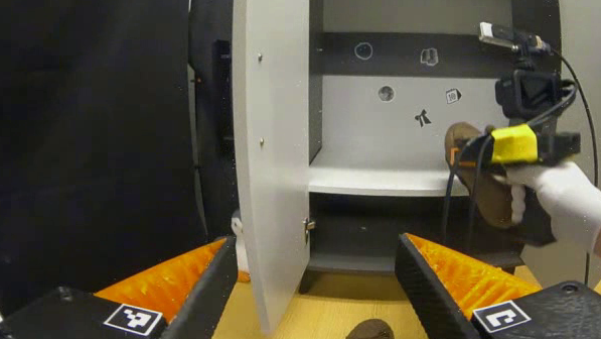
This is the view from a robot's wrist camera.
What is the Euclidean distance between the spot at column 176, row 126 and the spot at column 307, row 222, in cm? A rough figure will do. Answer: 76 cm
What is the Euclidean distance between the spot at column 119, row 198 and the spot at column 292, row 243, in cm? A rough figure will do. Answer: 70 cm
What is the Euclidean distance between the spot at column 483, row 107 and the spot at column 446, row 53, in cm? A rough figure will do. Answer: 19 cm
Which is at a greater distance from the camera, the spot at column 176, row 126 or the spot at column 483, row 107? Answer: the spot at column 176, row 126
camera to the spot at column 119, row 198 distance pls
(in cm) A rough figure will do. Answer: 93 cm
